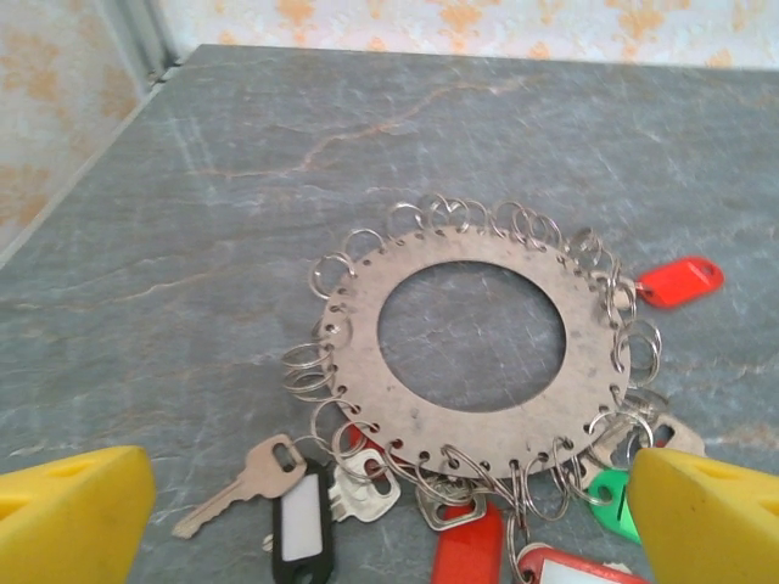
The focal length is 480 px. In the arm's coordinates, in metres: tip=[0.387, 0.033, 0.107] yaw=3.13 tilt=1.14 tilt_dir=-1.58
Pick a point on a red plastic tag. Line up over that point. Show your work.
Red plastic tag: at (544, 565)
Going straight down, the gripper lands at: (393, 566)
Offset right in the picture ≈ 0.053 m
Offset up in the picture ≈ 0.000 m
Picture right, in the arm's axes = (cos(yaw), sin(yaw)) = (cos(3.13), sin(3.13)) = (-1.000, 0.012)
Picture up, in the arm's axes = (-sin(yaw), cos(yaw)) = (-0.012, -1.000)
Move = offset right × picture right + offset up × picture up = 0.053 × (-1.000, 0.012) + 0.000 × (-0.012, -1.000) = (-0.053, 0.001) m
New position = tip + move = (0.387, 0.033) + (-0.053, 0.001) = (0.334, 0.034) m
Distance to move = √((-0.053)² + 0.001²) = 0.053 m
Lined up before the move (within 0.02 m)? 0.053 ≥ 0.02, so no
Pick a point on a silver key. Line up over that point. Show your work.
Silver key: at (263, 477)
Going straight down, the gripper lands at: (393, 566)
Offset right in the picture ≈ -0.051 m
Offset up in the picture ≈ 0.030 m
Picture right, in the arm's axes = (cos(yaw), sin(yaw)) = (cos(3.13), sin(3.13)) = (-1.000, 0.012)
Picture up, in the arm's axes = (-sin(yaw), cos(yaw)) = (-0.012, -1.000)
Move = offset right × picture right + offset up × picture up = -0.051 × (-1.000, 0.012) + 0.030 × (-0.012, -1.000) = (0.051, -0.031) m
New position = tip + move = (0.387, 0.033) + (0.051, -0.031) = (0.438, 0.002) m
Distance to move = √(0.051² + (-0.031)²) = 0.060 m
Lined up before the move (within 0.02 m)? 0.060 ≥ 0.02, so no
